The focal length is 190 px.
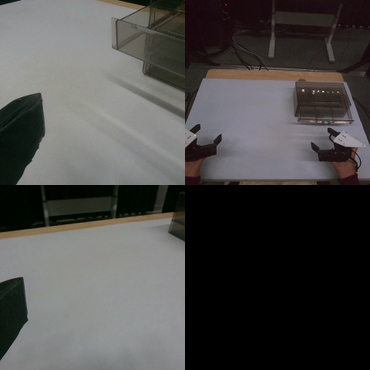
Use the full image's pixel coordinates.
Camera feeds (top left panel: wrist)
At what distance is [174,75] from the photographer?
0.725 feet

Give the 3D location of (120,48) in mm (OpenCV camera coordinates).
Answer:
(27, -41, 173)

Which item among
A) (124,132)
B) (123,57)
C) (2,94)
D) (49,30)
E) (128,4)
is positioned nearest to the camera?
(124,132)

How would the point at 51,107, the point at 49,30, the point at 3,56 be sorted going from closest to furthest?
the point at 51,107, the point at 3,56, the point at 49,30

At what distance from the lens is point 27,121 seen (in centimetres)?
7.7

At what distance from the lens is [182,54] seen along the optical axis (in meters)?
0.128

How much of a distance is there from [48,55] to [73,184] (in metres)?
0.220

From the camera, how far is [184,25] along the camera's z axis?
188mm

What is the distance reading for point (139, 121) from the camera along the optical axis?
19.7cm

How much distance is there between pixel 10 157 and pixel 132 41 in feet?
0.416

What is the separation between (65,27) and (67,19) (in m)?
0.047

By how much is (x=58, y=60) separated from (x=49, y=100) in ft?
0.301

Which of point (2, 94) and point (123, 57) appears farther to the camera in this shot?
point (123, 57)

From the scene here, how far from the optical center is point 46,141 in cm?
19.0

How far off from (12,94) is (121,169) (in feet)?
0.546

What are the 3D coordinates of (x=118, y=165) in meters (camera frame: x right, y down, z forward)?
(0.023, 0.064, 0.163)

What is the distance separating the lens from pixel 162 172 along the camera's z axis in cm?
15.4

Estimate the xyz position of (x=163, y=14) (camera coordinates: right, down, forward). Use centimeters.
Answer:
(7.8, -8.6, 19.5)

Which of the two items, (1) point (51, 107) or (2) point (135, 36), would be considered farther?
(1) point (51, 107)

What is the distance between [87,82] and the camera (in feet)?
0.843

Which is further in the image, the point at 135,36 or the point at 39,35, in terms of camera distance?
the point at 39,35

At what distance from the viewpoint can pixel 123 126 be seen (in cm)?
19.4

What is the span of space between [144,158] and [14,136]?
12.8 centimetres
